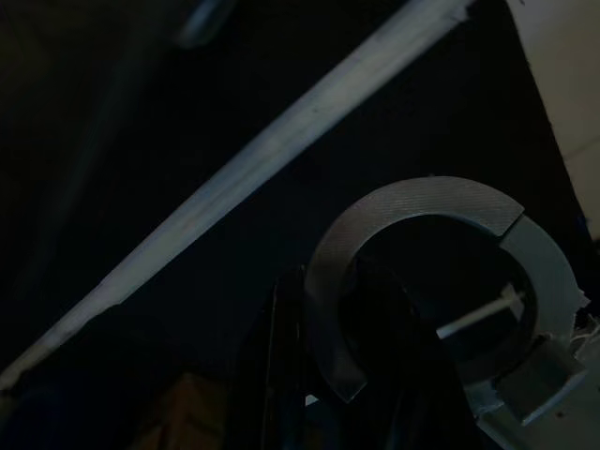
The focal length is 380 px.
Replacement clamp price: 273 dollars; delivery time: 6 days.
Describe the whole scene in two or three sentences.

The photo is dimly lit, with a grey ring-shaped object that has a gap in it held near a dark gripper. A long pale strip runs diagonally across a very dark surface. A lighter surface shows at the right edge, and there is a dull orange-brown patch near the bottom.

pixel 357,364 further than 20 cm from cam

No

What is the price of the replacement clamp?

The replacement clamp costs 273 dollars.

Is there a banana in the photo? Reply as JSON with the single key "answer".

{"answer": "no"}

